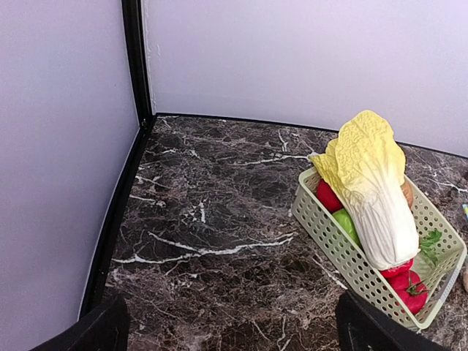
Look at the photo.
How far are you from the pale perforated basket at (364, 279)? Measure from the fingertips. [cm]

29.2 centimeters

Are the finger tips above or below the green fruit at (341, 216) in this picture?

below

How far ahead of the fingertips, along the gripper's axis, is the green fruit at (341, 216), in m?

0.218 meters

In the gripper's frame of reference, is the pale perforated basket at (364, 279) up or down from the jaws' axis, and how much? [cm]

down: 16.5 centimeters

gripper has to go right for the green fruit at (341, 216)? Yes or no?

yes

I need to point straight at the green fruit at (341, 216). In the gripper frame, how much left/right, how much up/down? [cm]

right: 15.9 centimeters, down: 9.9 centimeters

